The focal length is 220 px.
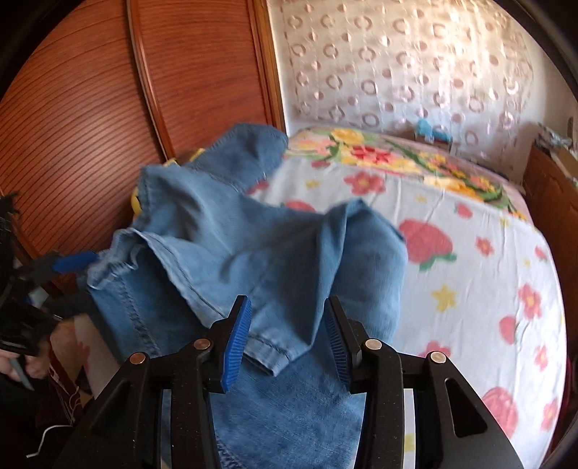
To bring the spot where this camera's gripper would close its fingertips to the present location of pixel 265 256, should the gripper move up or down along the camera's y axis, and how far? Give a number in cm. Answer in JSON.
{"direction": "up", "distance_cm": 2.6}

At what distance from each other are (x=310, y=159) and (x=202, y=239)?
265 mm

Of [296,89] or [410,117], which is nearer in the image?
[410,117]

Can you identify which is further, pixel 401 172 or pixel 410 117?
pixel 410 117

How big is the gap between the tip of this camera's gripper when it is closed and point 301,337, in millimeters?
35

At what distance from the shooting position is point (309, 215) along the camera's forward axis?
0.746ft

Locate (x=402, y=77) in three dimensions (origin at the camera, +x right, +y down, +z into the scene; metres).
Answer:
(0.894, -1.302, 1.181)

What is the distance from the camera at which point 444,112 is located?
118.6 cm

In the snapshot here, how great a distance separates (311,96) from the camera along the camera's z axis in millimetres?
1707

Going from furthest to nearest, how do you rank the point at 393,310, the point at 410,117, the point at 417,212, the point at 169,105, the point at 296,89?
the point at 296,89
the point at 410,117
the point at 169,105
the point at 417,212
the point at 393,310

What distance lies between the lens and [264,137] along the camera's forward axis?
1.170 ft

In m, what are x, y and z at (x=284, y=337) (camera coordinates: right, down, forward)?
(-0.002, 0.064, 0.146)

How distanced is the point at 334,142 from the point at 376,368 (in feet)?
3.898

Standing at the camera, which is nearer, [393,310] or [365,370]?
[365,370]

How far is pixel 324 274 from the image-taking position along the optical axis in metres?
0.166

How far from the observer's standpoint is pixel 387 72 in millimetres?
1218

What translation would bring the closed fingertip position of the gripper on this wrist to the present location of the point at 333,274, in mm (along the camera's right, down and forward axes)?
(35, -14, 39)

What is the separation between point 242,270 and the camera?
0.624 ft

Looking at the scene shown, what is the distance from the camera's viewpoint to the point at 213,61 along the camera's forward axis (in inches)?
27.07

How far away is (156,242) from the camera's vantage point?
0.501 feet

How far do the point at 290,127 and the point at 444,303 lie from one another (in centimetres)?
229.2

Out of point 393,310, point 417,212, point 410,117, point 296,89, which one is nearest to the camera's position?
point 393,310

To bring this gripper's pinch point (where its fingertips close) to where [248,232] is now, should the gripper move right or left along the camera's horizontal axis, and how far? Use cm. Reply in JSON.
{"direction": "left", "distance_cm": 4.0}

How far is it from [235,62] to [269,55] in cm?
28.6

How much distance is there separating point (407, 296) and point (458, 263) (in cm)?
8.3

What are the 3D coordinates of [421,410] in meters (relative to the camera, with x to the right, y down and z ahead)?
(0.046, 0.057, 0.051)

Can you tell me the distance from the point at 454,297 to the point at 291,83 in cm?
220.0
